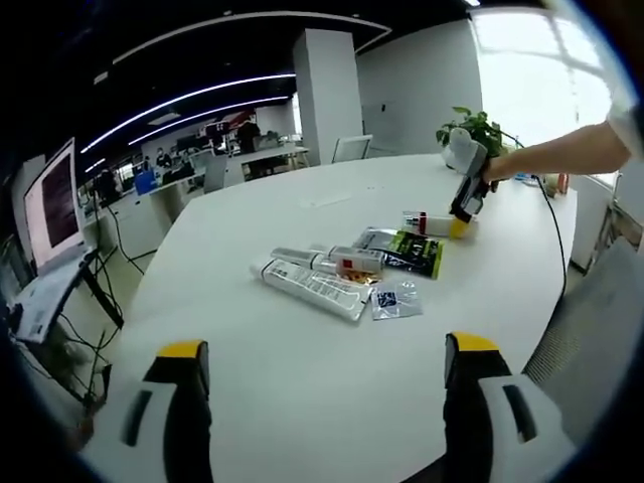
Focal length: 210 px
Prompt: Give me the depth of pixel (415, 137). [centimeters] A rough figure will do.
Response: 266 centimeters

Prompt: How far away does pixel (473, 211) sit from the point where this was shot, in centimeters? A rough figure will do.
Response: 31 centimeters

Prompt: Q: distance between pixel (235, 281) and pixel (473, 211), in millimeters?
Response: 431 millimeters

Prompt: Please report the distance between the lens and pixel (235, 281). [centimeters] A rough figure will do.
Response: 33 centimeters

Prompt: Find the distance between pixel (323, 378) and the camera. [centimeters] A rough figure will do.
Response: 18 centimeters

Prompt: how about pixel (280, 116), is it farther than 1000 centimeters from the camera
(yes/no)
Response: No

